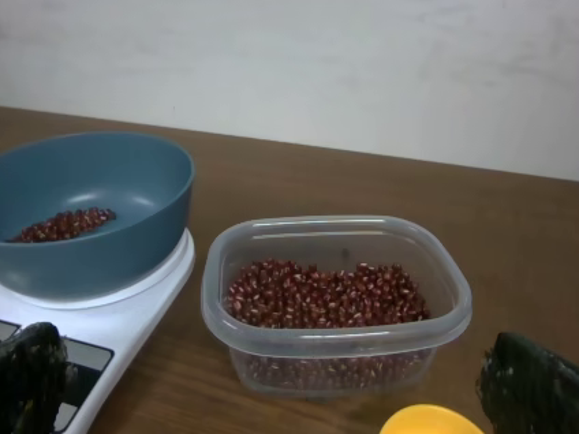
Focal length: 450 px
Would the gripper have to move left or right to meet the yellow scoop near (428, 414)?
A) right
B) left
A
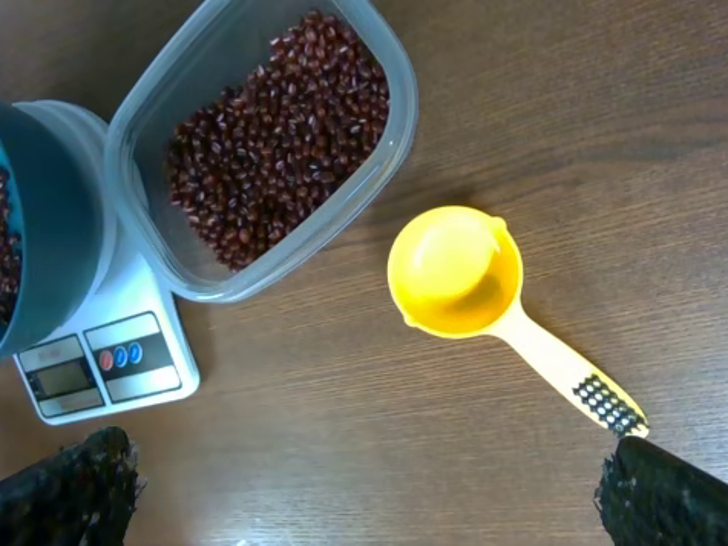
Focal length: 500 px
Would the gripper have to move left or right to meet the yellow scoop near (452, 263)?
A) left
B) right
B
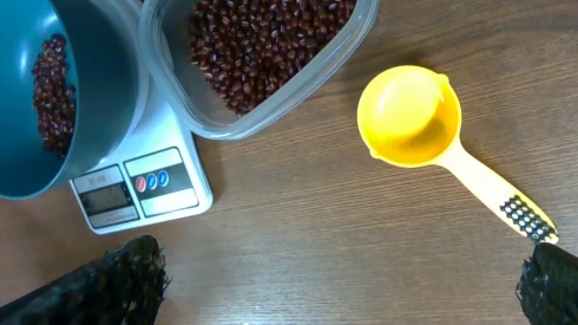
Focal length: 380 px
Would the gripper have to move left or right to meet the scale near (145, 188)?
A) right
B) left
B
